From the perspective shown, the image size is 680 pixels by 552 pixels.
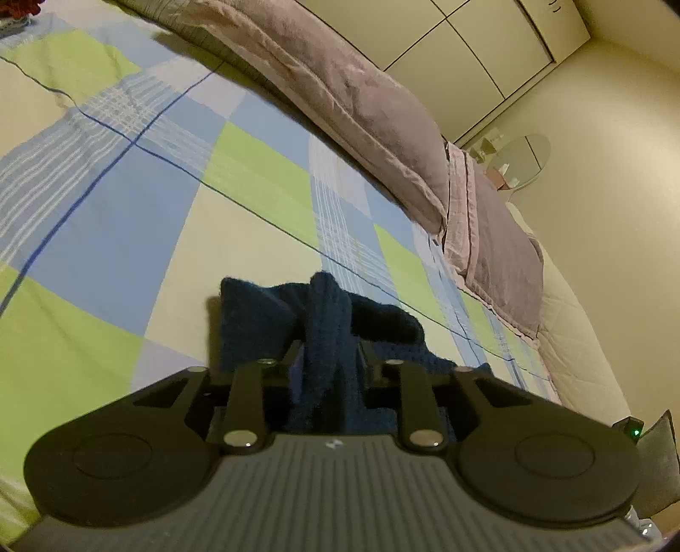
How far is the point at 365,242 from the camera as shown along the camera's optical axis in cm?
45.5

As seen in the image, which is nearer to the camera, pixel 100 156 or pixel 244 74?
pixel 100 156

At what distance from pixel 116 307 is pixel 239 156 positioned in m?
0.251

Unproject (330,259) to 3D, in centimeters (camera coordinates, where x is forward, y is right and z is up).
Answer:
(35.0, -0.1, 1.0)

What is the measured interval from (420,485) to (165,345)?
0.146m

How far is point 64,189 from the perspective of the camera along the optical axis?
0.144 metres

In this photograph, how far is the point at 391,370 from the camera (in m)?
0.100

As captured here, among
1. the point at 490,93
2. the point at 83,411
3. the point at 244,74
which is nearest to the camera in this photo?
the point at 83,411

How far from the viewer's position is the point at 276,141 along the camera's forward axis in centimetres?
43.5

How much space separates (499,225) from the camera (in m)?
0.882

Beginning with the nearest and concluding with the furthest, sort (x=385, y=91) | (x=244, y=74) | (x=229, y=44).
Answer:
(x=229, y=44) < (x=244, y=74) < (x=385, y=91)

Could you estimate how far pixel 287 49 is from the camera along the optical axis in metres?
0.445

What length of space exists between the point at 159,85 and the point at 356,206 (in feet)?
1.173

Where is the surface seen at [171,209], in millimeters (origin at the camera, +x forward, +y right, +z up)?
(214, -120, 45)

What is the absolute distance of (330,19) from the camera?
148.2cm

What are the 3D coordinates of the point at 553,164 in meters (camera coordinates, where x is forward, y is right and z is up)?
(1.568, 1.405, 0.664)

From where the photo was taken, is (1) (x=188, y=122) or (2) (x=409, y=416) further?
(1) (x=188, y=122)

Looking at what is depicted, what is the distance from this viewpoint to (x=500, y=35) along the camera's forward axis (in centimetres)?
158.3

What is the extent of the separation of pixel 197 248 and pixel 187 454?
0.183m

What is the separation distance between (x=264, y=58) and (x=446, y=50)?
6.252 ft

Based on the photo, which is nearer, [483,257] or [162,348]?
[162,348]

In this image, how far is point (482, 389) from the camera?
0.263 ft

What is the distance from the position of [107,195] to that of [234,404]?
181 mm
